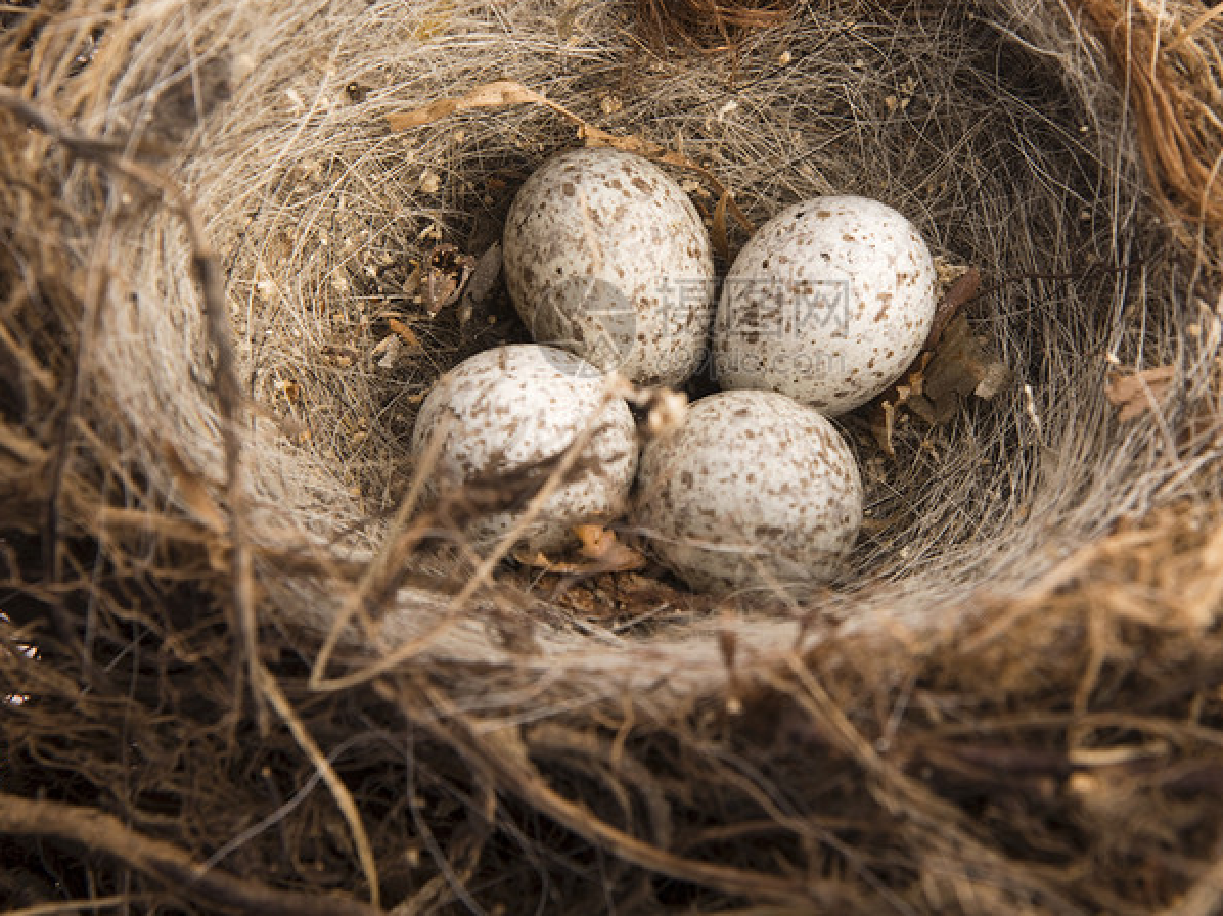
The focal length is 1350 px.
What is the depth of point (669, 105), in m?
0.107
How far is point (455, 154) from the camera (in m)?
0.105
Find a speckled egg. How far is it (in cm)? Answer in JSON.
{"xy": [612, 264], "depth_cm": 9.5}
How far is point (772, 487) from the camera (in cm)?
8.8
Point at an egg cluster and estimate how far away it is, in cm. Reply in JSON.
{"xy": [671, 330], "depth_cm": 9.8}
